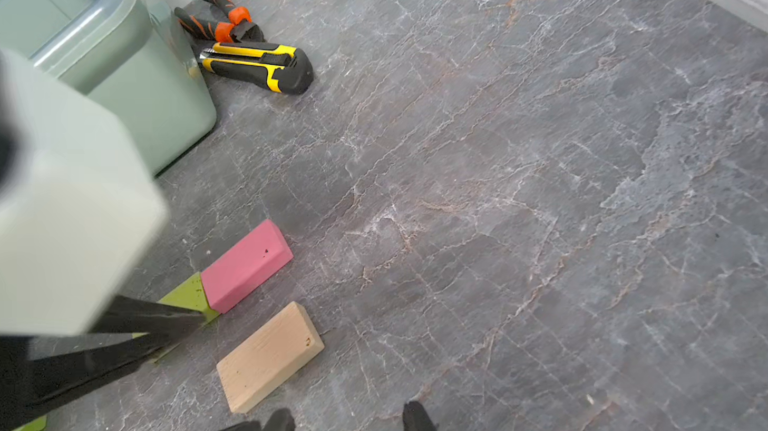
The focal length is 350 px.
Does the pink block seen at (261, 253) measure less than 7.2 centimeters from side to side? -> Yes.
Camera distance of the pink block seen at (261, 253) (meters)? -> Roughly 0.230 meters from the viewpoint.
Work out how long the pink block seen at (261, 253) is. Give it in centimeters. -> 6.3 centimeters end to end.
